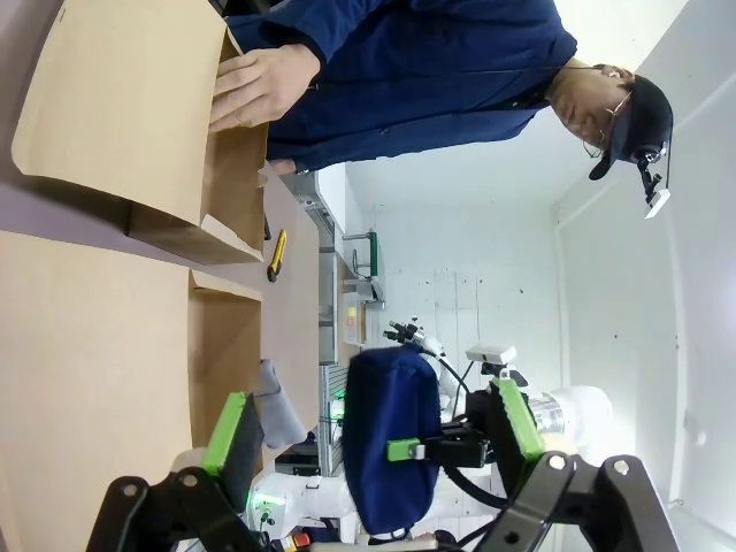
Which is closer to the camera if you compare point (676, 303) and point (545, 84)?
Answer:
point (545, 84)
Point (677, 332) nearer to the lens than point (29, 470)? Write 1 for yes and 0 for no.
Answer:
0
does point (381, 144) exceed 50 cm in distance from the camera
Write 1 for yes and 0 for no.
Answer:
1
